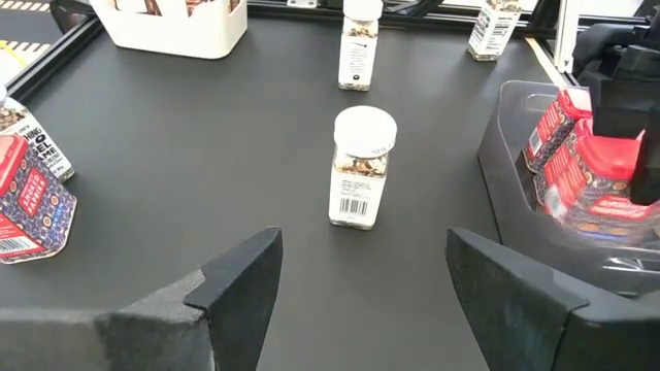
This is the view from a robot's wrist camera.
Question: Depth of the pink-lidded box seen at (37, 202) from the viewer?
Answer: 0.261 meters

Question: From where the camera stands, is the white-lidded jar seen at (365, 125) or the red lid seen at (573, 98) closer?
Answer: the white-lidded jar

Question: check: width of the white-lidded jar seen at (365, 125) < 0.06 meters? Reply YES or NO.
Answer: YES

